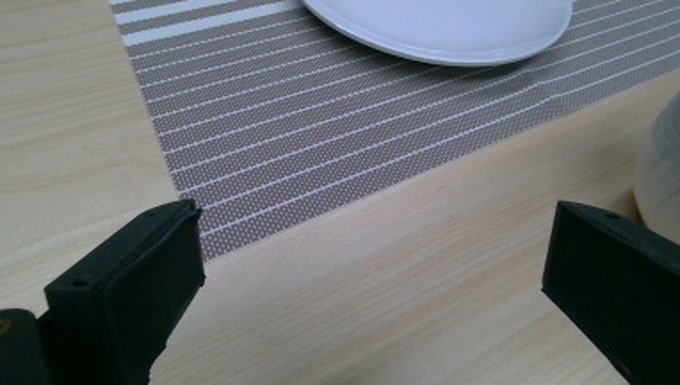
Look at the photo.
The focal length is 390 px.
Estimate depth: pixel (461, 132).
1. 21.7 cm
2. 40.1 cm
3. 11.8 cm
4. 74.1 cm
1
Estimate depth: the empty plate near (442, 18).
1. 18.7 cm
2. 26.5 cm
2
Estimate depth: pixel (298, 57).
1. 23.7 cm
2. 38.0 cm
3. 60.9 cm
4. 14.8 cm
1
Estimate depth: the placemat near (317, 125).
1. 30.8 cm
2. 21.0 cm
2
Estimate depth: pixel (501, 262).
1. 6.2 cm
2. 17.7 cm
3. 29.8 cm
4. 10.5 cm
2
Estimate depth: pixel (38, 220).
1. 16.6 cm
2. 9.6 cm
1
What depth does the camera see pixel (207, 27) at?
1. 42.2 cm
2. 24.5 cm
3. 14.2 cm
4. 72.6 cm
2
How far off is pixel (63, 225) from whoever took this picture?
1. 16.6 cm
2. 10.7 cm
1
